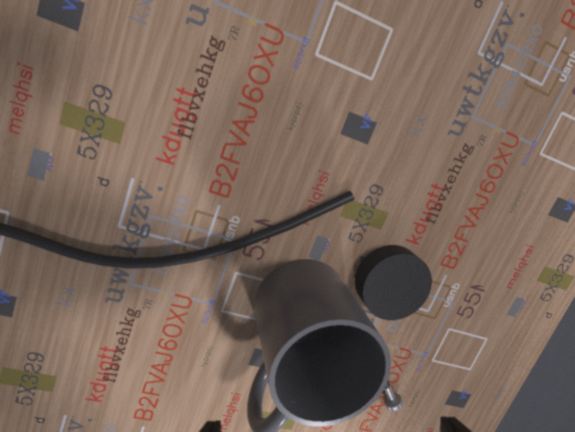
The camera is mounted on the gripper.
**Compare the mug @ x=320, y=359 with point x=143, y=77: which one is closer to the camera?
A. point x=143, y=77 B. the mug @ x=320, y=359**
A

**What's the camera's distance to the cap @ x=393, y=282?
A. 64 centimetres B. 27 centimetres C. 18 centimetres D. 42 centimetres**
B

**How far is the bolt @ x=392, y=399 from me, looking through this camera?
A. 56 centimetres B. 32 centimetres C. 18 centimetres**
B

